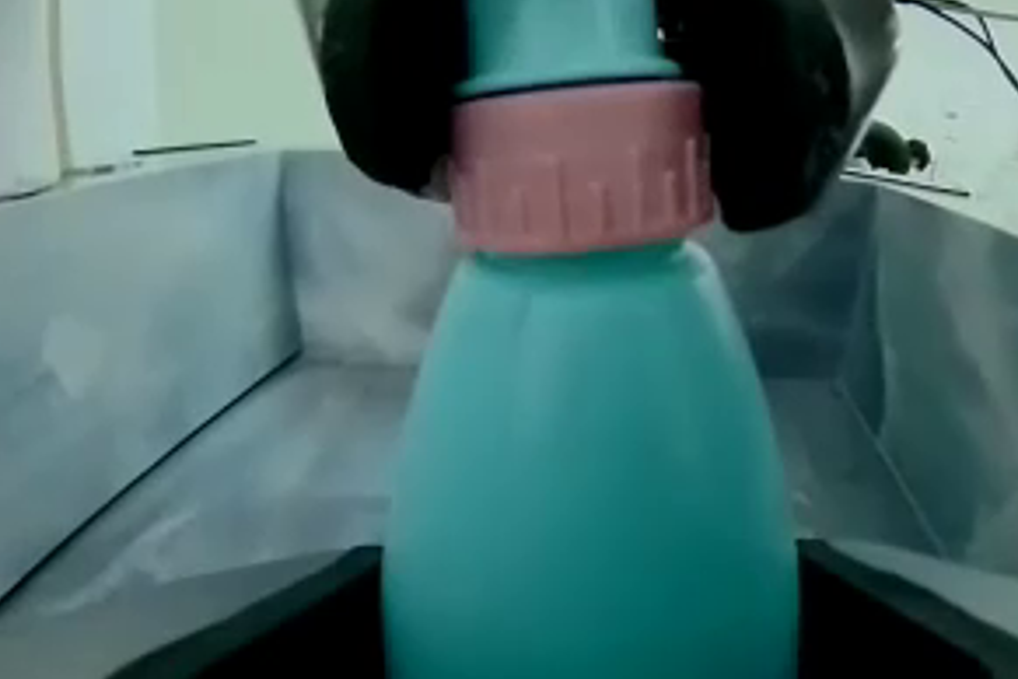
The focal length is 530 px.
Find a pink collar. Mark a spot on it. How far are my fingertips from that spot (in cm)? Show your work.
Where the fingertips would meet: at (624, 532), depth ≈ 11.0 cm
Pink collar: at (578, 169), depth ≈ 5.6 cm
Ahead = object depth - fingertip depth = 5.6 - 11.0 = -5.4 cm
Right of the fingertips ≈ -0.9 cm
Down from the fingertips ≈ -6.6 cm
Straight-line distance = sqrt(ahead^2 + right^2 + down^2) = sqrt((-5.4)^2 + (-0.9)^2 + (-6.6)^2) = 8.6 cm
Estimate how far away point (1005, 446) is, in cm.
15.3
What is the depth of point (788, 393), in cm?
29.2
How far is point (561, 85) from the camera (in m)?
0.06
